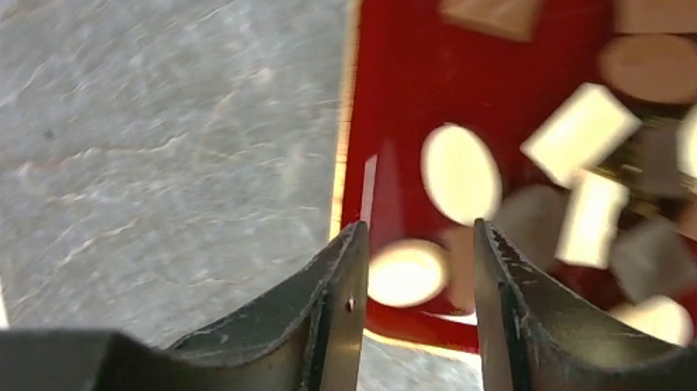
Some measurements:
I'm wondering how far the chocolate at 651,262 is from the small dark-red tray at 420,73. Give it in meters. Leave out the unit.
0.119
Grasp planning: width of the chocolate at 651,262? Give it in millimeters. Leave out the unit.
28
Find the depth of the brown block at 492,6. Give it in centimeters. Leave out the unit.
21.2
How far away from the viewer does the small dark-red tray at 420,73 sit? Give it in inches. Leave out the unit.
9.3
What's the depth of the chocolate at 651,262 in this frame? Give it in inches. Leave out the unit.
8.1
